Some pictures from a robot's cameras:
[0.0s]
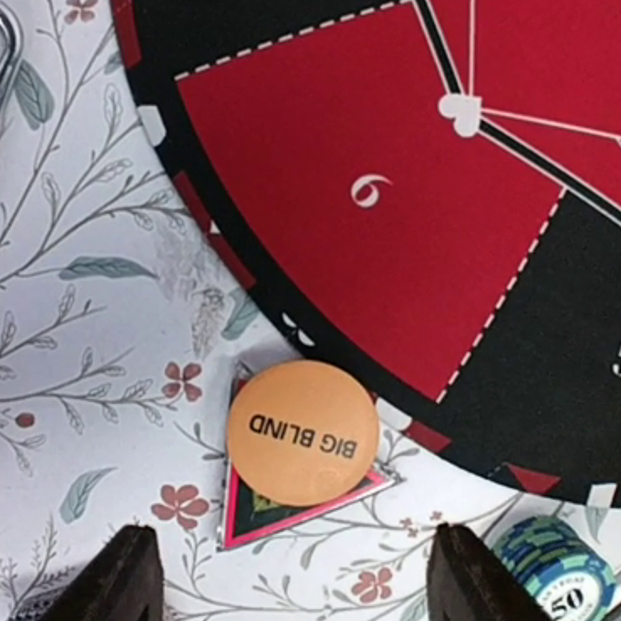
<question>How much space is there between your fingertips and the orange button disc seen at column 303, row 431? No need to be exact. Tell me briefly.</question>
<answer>About 81 mm.</answer>
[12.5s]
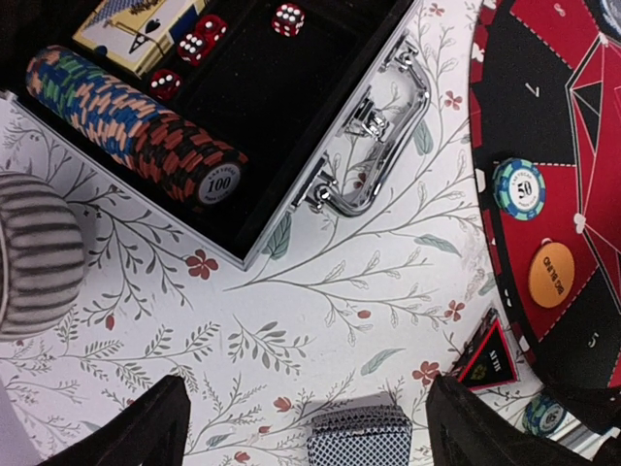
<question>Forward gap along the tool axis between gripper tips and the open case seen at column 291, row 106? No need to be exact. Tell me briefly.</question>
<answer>137 mm forward.</answer>
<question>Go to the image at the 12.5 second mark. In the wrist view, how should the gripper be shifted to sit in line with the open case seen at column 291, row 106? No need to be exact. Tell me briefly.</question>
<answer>I'd say 10 mm left and 72 mm up.</answer>
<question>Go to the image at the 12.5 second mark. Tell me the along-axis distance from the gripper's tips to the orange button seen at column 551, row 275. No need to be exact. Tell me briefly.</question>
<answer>Around 101 mm forward.</answer>
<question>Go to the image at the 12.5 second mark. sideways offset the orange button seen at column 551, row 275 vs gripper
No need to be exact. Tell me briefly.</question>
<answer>Around 178 mm right.</answer>
